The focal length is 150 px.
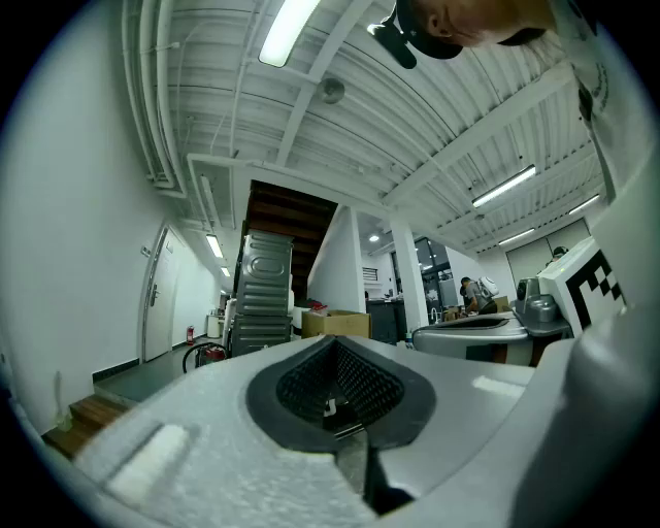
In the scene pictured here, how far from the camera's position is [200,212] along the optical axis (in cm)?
205.1

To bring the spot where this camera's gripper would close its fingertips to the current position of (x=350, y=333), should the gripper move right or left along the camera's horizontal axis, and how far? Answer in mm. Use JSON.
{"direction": "right", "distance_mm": 154}

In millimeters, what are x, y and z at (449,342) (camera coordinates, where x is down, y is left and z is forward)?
(67, -96, 101)

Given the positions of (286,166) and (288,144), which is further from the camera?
(286,166)

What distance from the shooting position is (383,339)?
1814 millimetres

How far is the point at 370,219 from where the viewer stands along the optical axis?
3851 millimetres

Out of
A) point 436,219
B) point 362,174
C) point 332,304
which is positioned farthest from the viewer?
point 436,219

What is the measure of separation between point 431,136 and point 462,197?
152.6 cm

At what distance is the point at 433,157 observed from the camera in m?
1.522

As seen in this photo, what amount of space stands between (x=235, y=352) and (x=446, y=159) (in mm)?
2913

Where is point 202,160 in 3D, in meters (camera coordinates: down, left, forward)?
(-1.023, 1.304, 1.127)

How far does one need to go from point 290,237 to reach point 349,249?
0.813 m

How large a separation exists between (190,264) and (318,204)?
3.017 meters

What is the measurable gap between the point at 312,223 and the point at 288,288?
123.2 cm

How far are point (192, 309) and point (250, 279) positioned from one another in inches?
126.70

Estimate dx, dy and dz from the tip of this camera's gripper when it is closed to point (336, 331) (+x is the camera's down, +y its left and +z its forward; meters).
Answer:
(0.554, -0.029, 1.175)

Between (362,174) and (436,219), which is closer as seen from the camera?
(362,174)

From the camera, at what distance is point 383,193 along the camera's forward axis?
2.253 meters

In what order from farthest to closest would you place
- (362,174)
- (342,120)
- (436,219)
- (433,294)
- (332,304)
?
(433,294)
(436,219)
(332,304)
(362,174)
(342,120)

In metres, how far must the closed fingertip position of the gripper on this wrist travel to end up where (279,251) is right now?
1.525

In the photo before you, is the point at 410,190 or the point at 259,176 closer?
the point at 259,176

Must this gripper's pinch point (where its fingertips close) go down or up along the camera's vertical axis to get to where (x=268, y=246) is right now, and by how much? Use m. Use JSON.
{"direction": "up", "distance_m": 0.201}

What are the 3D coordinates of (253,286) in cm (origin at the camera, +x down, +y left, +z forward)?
(22.0, 71.3, 130.6)

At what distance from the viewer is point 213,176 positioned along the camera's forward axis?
1634 millimetres

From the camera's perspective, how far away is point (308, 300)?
2.208m

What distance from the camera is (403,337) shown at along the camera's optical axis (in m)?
2.005

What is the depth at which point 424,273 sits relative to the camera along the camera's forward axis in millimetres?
6463
